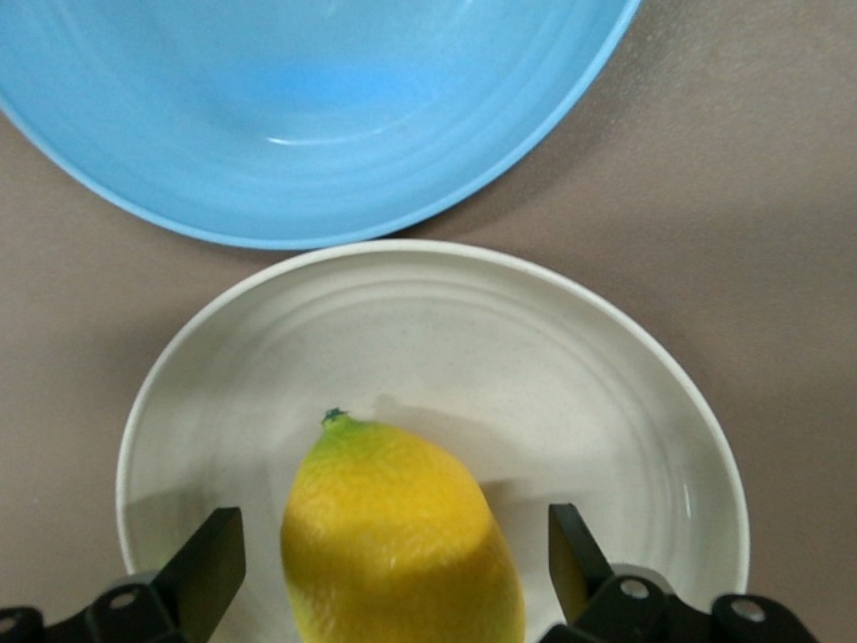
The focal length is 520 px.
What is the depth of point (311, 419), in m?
0.167
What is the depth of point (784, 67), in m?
0.139
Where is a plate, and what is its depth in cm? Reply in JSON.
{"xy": [469, 347], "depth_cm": 15.2}
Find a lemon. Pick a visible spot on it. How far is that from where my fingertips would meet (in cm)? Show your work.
Where the fingertips would meet: at (397, 512), depth ≈ 16.4 cm
Lemon: at (397, 555), depth ≈ 12.7 cm
Forward = object depth - fingertip depth = 12.7 - 16.4 = -3.7 cm
Right of the fingertips ≈ 0.2 cm
Down from the fingertips ≈ -0.3 cm
Total distance = sqrt(forward^2 + right^2 + down^2) = sqrt((-3.7)^2 + 0.2^2 + (-0.3)^2) = 3.7 cm
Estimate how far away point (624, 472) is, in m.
0.154
